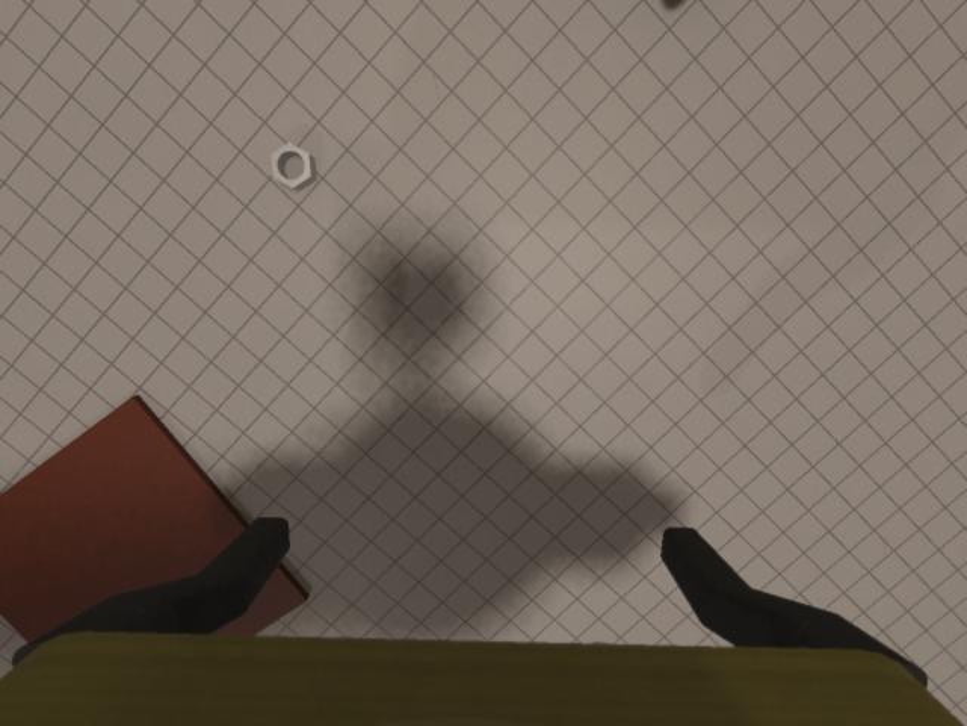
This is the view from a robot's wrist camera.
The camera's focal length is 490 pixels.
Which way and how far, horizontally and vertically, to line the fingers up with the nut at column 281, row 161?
5.0 cm to the left, then 9.0 cm up
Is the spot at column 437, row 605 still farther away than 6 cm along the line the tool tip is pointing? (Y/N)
N
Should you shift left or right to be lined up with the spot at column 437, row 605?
left
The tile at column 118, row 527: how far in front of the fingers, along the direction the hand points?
approximately 2.6 cm
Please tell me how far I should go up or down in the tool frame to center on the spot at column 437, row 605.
4.1 cm down
